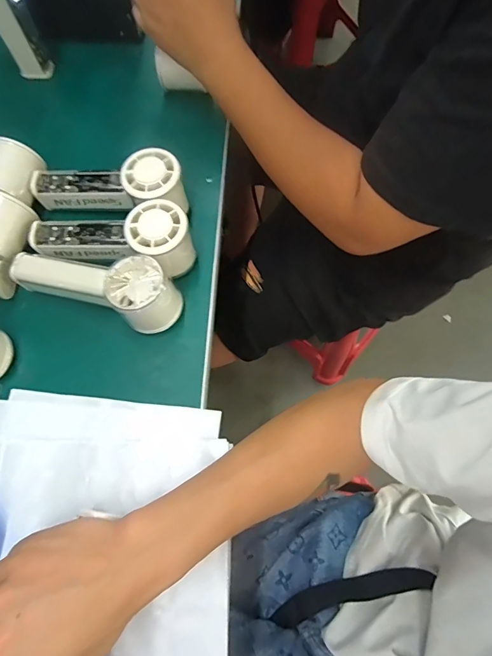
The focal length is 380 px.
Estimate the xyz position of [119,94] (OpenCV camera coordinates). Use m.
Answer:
(-0.161, -0.298, 0.491)

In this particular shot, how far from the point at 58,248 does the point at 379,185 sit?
11.99 inches

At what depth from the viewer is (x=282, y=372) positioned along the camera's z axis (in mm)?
1100

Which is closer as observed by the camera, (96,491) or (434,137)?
(434,137)

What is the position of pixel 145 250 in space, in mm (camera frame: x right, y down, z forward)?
(-90, -69, 343)

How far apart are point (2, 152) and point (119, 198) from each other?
0.120 m

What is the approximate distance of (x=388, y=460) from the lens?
292 mm

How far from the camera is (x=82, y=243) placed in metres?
0.370

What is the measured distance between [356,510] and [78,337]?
0.374 m

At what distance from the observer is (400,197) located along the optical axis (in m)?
0.333

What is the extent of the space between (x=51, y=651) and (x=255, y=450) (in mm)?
166

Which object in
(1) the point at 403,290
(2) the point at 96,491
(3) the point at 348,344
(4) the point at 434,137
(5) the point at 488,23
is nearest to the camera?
(5) the point at 488,23

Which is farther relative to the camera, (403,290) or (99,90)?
(403,290)

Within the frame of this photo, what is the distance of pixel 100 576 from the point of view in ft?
0.780

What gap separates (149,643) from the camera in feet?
0.965

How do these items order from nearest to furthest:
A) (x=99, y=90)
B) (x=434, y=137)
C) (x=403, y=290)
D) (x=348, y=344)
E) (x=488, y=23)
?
1. (x=488, y=23)
2. (x=434, y=137)
3. (x=99, y=90)
4. (x=403, y=290)
5. (x=348, y=344)

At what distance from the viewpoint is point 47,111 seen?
0.483m

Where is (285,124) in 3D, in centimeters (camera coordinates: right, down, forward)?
(3.8, -19.2, 36.3)

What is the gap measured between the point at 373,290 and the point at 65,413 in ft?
1.450

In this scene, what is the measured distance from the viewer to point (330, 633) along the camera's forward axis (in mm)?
397

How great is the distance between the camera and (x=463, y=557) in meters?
0.281

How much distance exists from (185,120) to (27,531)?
456 millimetres

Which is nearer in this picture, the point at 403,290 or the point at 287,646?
the point at 287,646
